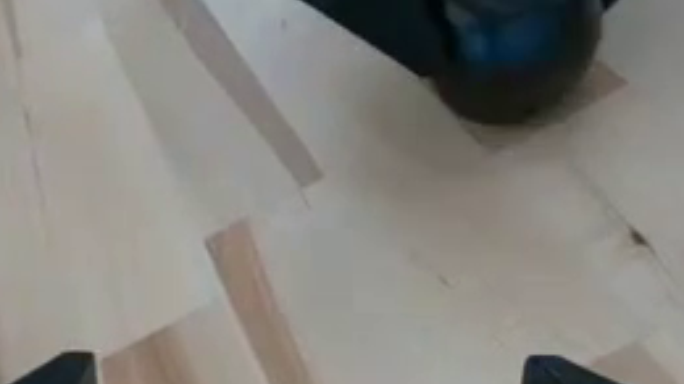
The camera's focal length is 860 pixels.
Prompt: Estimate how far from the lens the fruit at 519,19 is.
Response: 0.239 metres.

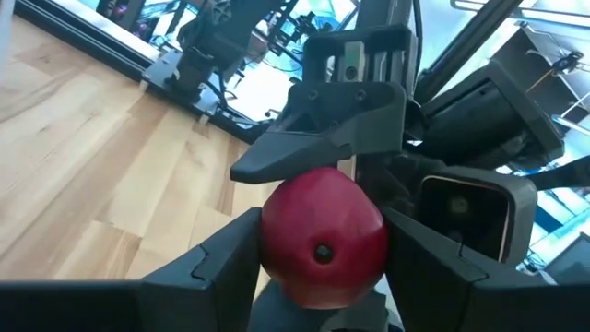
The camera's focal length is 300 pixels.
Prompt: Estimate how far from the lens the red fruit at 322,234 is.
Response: 0.088 metres.

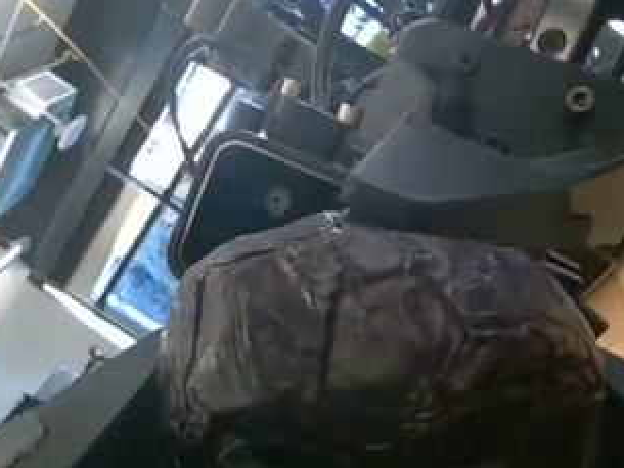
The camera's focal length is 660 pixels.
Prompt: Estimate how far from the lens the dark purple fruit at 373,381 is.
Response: 0.079 metres.

